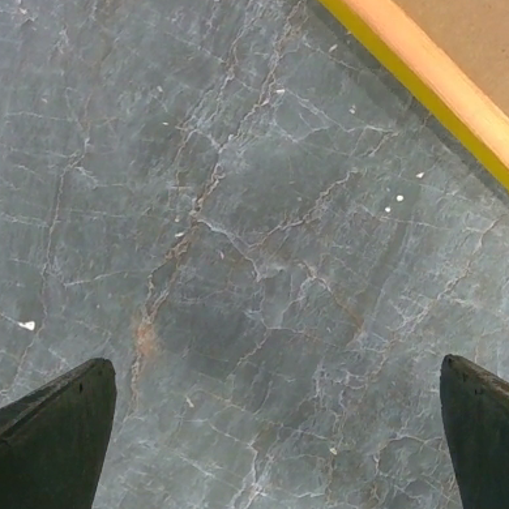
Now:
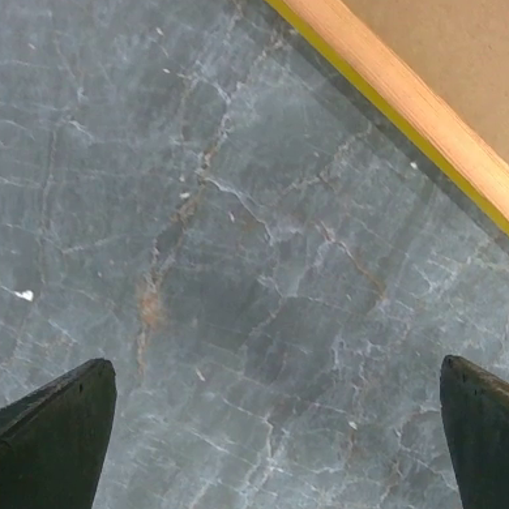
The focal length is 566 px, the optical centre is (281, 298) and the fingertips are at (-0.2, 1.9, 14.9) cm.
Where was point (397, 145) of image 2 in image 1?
[372, 192]
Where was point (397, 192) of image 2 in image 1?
[373, 234]
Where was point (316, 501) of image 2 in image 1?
out of view
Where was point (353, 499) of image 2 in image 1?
out of view
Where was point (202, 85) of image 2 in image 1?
[197, 136]
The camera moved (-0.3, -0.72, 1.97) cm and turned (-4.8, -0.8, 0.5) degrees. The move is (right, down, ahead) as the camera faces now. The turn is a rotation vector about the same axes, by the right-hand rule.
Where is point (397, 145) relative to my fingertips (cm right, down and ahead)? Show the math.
In image 1: (372, 192)
Lens distortion: small
Without the rotation = (372, 192) rotated by (4.8, 0.8, -0.5) degrees = (381, 141)
Shift in x = 381 - 397 = -16 px
Pixels from centre = 381 - 281 = 100 px
Depth = (focal length · move right - pixels from centre · move ahead) / shift = (566 · (-0.3) - 100 · 1.97) / (-16) = (-169.8 - 197) / (-16) = -366.8 / (-16) = 22.9 cm
Right of the camera = (x - centre x) · depth / focal length = (397 - 281) · 22.9 / 566 = 4.7 cm
Down from the camera = (y - centre y) · depth / focal length = (145 - 298) · 22.9 / 566 = -6.2 cm
Offset = (right, down, depth) - fingertips = (4.7, -6.2, 22.9) - (-0.2, 1.9, 14.9) = (4.9, -8.1, 8.0) cm
Between the fingers? no
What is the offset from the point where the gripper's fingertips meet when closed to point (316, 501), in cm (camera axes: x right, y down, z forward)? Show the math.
In image 1: out of view, so can't triangulate
Estimated depth ≈ 26.0 cm
Right of the camera = (x - centre x) · depth / focal length = (316 - 281) · 26.0 / 566 = 1.6 cm
Down from the camera = (y - centre y) · depth / focal length = (501 - 298) · 26.0 / 566 = 9.3 cm
Offset = (right, down, depth) - fingertips = (1.6, 9.3, 26.0) - (-0.2, 1.9, 14.9) = (1.8, 7.4, 11.1) cm
Between the fingers? no
